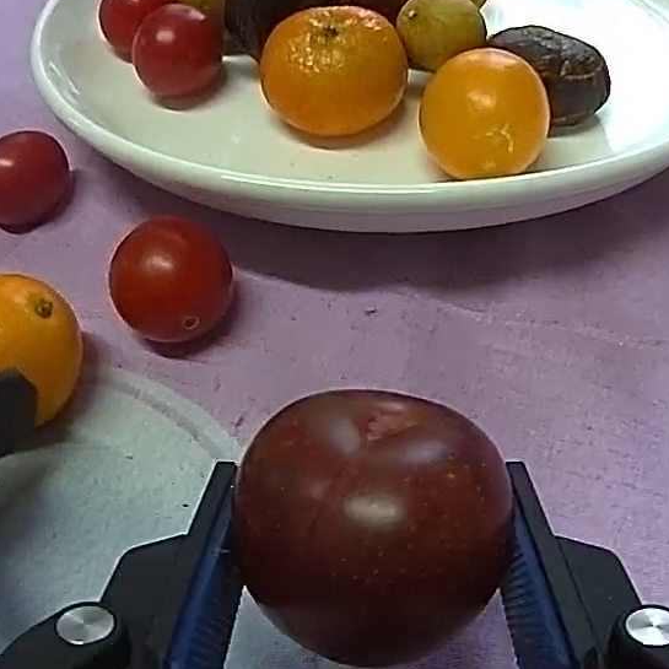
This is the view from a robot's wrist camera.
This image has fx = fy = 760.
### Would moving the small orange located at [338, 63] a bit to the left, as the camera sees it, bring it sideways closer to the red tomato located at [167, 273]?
yes

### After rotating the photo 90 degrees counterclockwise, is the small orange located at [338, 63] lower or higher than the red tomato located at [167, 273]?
higher

